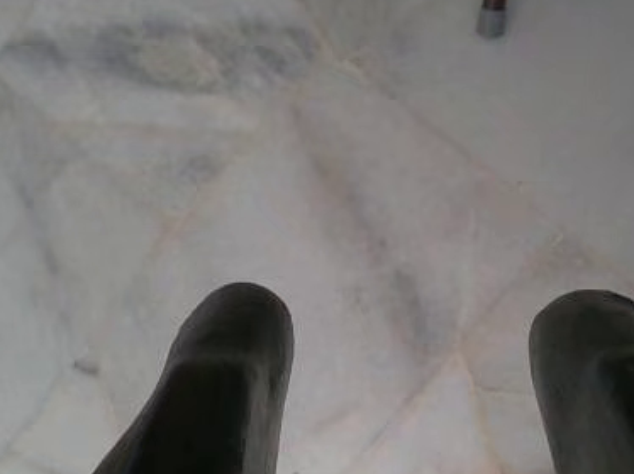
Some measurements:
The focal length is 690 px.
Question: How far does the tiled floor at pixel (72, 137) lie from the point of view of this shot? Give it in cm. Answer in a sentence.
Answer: It's roughly 76.9 centimeters from the lens.

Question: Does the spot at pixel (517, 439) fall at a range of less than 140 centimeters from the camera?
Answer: yes

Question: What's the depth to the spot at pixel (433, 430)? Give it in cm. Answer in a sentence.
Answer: Its depth is about 61.7 centimeters.

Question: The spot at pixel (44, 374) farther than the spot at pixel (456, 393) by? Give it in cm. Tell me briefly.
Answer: 13.9 centimeters, approximately.

